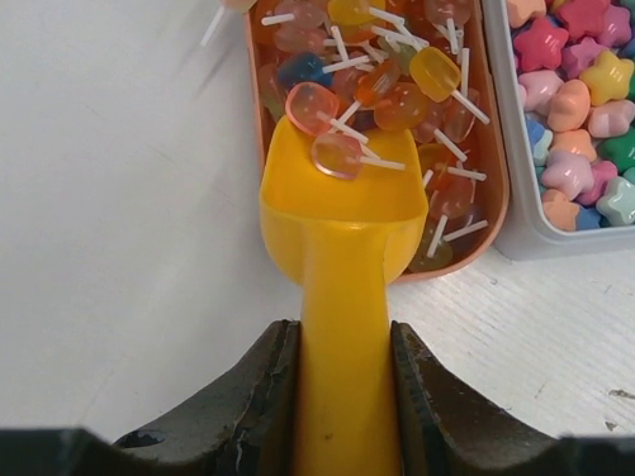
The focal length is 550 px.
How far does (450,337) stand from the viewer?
0.842 feet

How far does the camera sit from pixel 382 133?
0.224m

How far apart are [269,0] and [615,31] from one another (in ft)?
0.535

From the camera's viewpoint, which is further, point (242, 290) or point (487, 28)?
point (242, 290)

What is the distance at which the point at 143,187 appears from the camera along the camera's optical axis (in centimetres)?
28.1

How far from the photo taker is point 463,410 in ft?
0.276

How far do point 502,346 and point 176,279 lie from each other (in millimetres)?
160

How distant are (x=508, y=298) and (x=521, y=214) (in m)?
0.056

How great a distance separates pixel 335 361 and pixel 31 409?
0.217 meters

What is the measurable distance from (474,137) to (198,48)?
0.149m

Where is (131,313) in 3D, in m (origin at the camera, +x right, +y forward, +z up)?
(-0.090, 0.272, -0.037)

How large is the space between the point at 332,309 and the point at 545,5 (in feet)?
0.682

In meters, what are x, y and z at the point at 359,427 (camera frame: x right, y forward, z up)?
(0.008, 0.102, -0.036)

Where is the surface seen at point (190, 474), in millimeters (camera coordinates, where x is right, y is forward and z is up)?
(-11, 46, -20)

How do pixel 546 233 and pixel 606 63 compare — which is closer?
pixel 546 233

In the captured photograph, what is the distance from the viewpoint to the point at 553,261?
0.847 ft

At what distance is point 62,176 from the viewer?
0.939 ft

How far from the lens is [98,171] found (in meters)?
0.285

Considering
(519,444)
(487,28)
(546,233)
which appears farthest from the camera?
(487,28)

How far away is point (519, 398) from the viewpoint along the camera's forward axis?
0.818 ft

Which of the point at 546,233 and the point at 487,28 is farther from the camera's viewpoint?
the point at 487,28

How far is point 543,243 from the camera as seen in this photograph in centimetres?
21.8

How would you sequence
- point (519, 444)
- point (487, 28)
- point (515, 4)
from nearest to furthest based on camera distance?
point (519, 444) < point (487, 28) < point (515, 4)
